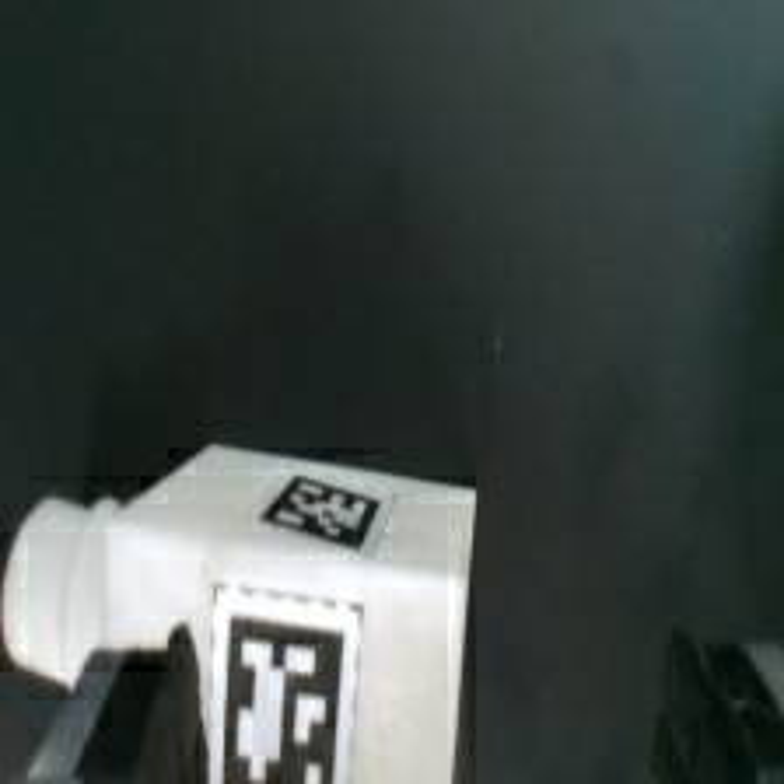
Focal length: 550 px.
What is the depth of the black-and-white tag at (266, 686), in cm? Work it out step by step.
Actual size ≈ 2.5 cm
Endpoints: (216, 685), (356, 690)
Size in the image = √((356 - 216)² + (690 - 685)²) = 140 px
Distance from the camera = focal length · actual size / size in the image = 550 · 2.5 / 140 = 9.8 cm
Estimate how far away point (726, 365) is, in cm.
13.4
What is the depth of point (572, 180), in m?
0.127
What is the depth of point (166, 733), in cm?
7.3
